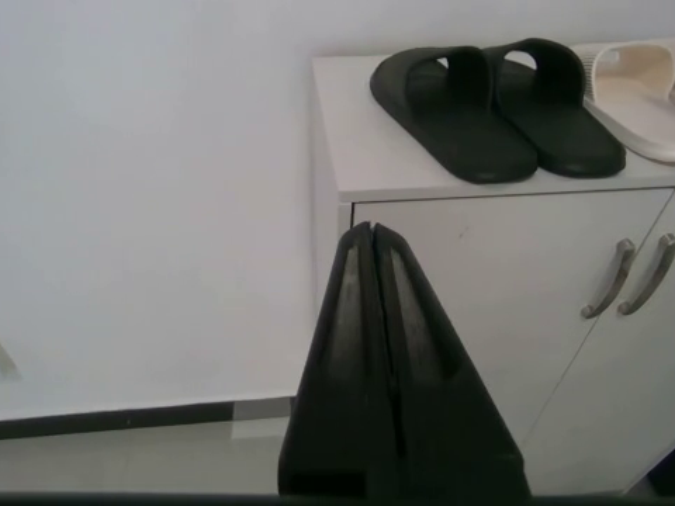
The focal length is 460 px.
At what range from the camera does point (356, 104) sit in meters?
0.382

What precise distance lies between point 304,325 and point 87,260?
1.116 feet

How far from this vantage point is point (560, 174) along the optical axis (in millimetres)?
306

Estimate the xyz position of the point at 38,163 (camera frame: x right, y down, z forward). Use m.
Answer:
(-0.351, -0.105, 0.529)

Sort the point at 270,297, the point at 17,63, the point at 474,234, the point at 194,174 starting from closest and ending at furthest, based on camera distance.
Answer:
the point at 474,234, the point at 17,63, the point at 194,174, the point at 270,297

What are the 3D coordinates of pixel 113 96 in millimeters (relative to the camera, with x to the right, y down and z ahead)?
(-245, -171, 494)

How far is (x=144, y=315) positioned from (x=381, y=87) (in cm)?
53.2

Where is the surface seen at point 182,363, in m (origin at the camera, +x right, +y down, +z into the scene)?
(-0.272, 0.193, 0.793)

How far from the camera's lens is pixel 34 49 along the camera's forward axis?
45.6 centimetres

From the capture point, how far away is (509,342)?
418 millimetres

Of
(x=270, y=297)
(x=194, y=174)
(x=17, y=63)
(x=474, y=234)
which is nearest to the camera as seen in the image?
(x=474, y=234)

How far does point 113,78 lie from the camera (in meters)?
0.483

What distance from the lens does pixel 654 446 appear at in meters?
0.636

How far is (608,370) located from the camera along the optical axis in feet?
1.582

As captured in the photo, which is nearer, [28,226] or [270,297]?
[28,226]

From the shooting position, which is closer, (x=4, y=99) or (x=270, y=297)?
(x=4, y=99)

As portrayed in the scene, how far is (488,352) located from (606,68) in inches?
10.87

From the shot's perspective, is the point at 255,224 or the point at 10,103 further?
the point at 255,224

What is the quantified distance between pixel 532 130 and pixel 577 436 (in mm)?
455

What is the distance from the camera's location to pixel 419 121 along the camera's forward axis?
0.326m

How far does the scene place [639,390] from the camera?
0.522 m

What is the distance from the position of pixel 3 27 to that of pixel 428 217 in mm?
455

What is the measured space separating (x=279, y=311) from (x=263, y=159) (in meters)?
0.271
